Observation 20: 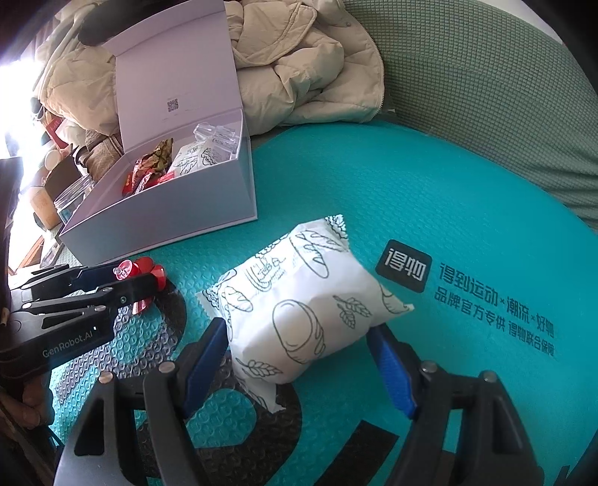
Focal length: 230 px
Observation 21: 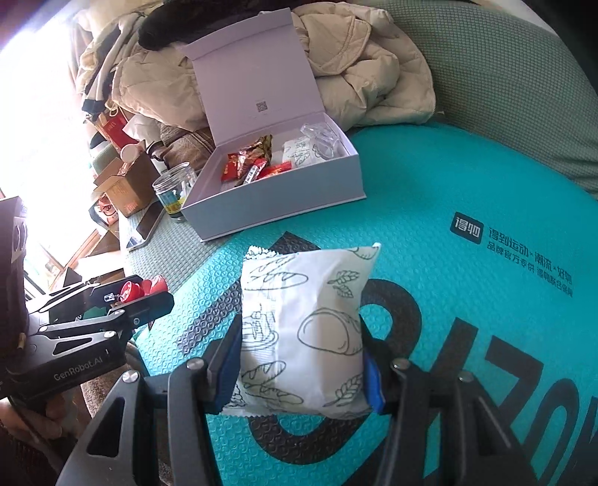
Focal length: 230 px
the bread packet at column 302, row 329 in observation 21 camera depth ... 7.9 cm
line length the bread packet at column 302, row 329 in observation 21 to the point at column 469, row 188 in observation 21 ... 30.0 cm
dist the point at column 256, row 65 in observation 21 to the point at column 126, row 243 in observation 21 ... 45.1 cm
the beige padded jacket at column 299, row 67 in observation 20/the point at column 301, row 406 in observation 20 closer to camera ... The point at column 301, row 406 in observation 20
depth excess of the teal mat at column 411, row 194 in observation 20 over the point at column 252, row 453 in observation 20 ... 11.7 cm
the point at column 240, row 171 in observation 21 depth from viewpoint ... 34.0 cm
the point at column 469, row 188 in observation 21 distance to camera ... 23.3 cm
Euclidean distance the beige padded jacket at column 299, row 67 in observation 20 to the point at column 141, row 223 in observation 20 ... 31.9 cm
